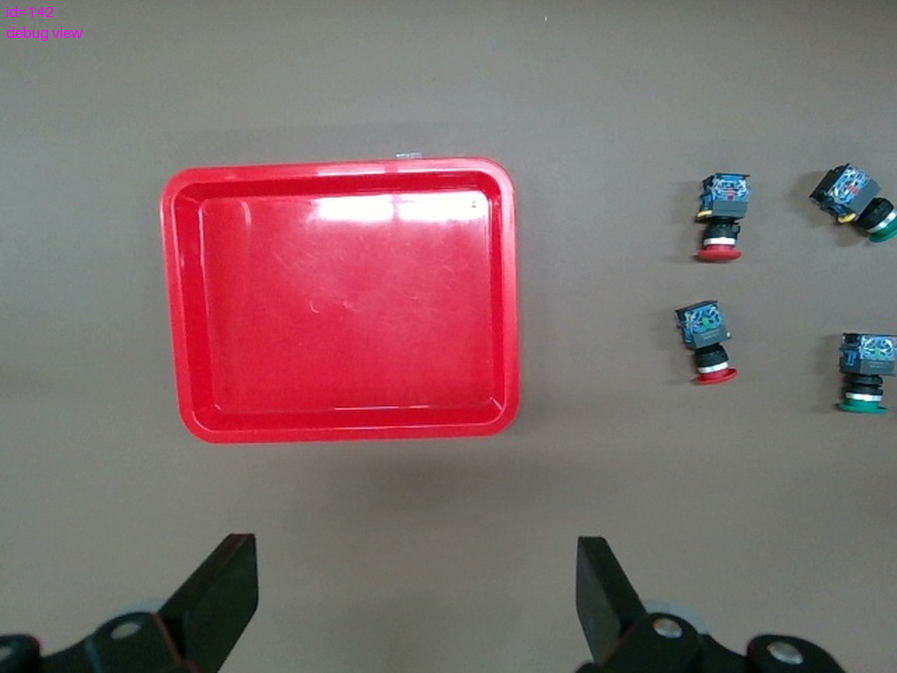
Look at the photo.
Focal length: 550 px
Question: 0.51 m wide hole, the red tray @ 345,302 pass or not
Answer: yes

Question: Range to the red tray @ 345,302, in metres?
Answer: 0.542 m

